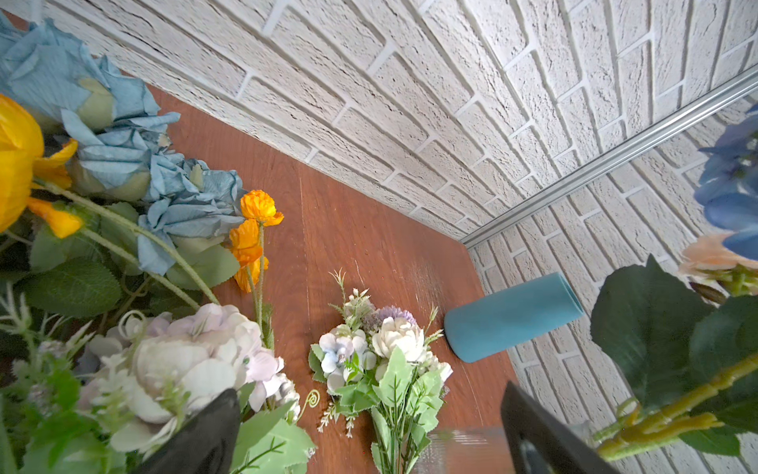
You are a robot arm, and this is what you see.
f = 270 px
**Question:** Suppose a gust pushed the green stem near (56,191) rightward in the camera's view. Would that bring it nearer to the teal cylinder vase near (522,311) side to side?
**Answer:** yes

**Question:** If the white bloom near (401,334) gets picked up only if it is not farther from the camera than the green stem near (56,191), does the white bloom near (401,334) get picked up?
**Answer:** no

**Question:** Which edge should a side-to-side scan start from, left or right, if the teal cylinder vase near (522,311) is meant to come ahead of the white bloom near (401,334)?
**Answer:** right

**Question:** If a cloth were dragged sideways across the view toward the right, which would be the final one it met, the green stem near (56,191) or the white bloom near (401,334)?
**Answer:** the white bloom

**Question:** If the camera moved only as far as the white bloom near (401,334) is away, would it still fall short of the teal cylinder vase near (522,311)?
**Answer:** yes

